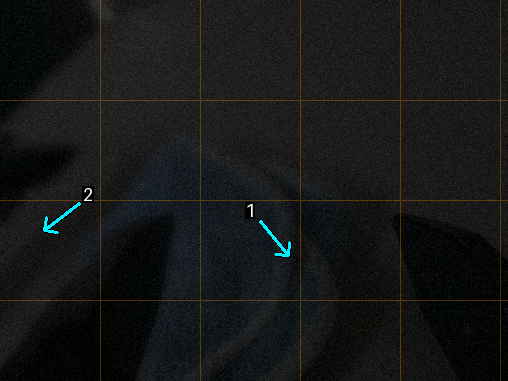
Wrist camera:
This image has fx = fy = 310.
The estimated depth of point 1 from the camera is 12.9 cm.
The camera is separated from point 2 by 30.4 cm.
